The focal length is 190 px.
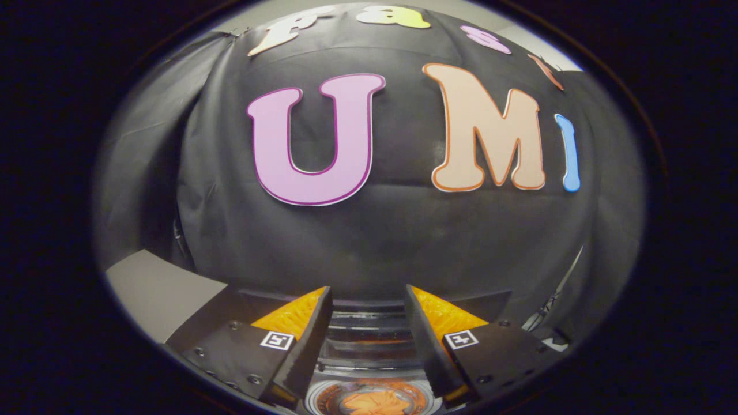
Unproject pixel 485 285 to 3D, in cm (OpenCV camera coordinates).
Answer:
(28.5, 20.5, 38.7)

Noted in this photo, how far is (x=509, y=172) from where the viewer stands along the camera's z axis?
0.993ft

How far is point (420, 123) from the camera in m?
0.292

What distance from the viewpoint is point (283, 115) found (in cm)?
30.6

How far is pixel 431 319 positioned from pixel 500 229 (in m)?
0.349

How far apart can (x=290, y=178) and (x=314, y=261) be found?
206mm

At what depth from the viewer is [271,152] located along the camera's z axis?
33.1 centimetres

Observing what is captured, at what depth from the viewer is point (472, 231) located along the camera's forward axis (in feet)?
1.134

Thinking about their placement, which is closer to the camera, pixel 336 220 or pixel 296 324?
pixel 296 324

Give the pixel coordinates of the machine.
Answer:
[363,331]

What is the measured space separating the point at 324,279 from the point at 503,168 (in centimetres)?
47.1

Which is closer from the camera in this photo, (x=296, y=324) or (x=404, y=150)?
(x=296, y=324)

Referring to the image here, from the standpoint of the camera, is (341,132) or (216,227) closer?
(341,132)

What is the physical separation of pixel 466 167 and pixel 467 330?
0.315 metres

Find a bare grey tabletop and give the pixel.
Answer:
[150,291]

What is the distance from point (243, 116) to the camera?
0.307m

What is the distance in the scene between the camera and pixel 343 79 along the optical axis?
0.272 m

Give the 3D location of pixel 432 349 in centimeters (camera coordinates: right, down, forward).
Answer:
(2.8, 7.2, 6.3)

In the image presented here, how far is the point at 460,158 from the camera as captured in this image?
0.301 meters
